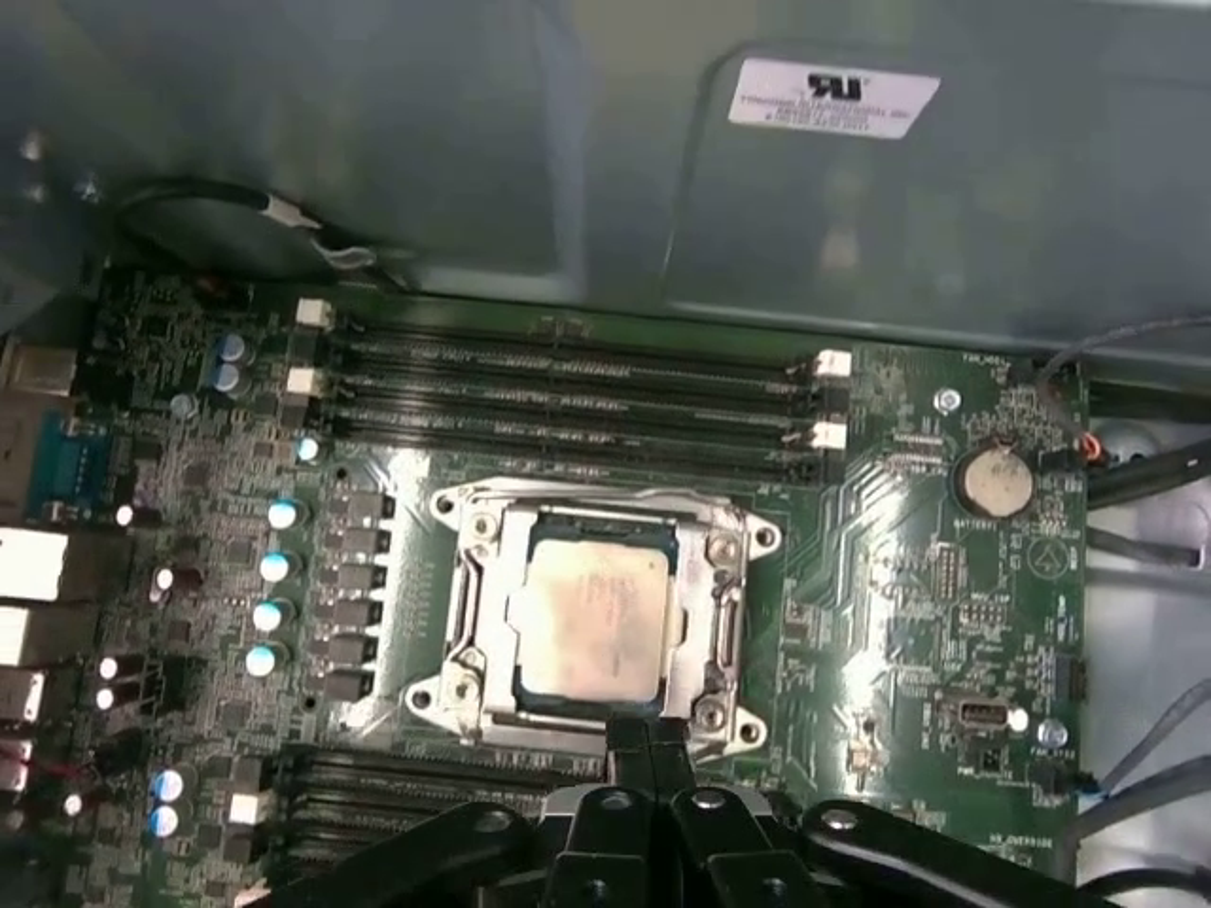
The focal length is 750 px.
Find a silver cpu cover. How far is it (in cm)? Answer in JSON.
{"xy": [598, 594], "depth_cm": 21.0}
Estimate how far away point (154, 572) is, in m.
0.21
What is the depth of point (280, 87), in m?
0.14
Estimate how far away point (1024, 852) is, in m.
0.21
